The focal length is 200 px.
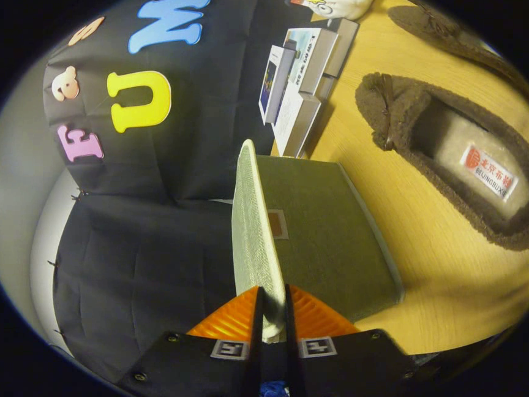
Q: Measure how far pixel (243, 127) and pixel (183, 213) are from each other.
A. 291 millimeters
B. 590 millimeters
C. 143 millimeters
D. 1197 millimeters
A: B
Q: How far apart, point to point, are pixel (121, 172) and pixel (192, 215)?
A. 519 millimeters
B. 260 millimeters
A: A
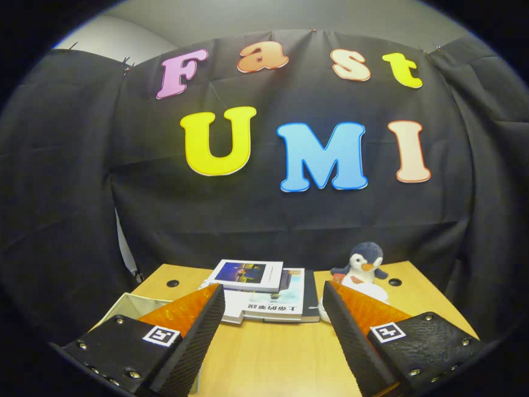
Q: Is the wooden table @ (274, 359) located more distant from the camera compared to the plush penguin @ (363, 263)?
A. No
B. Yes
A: A
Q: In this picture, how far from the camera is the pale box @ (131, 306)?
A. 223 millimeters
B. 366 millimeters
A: B
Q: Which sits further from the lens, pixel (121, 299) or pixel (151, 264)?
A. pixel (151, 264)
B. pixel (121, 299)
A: A
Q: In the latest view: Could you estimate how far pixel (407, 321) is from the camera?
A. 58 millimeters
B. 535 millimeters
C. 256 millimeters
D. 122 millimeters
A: A
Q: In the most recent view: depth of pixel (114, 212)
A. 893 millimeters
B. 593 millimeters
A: A
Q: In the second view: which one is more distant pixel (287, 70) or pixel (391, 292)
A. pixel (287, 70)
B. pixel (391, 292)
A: A
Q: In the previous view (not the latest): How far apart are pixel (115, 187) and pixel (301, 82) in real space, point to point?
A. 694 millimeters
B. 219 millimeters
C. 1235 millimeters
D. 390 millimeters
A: C
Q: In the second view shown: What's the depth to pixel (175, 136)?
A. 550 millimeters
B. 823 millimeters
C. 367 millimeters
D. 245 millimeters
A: B
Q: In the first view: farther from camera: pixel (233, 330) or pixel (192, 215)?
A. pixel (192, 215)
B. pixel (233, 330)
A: A
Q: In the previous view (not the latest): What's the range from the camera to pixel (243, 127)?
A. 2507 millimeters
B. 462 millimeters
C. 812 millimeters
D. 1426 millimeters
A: C
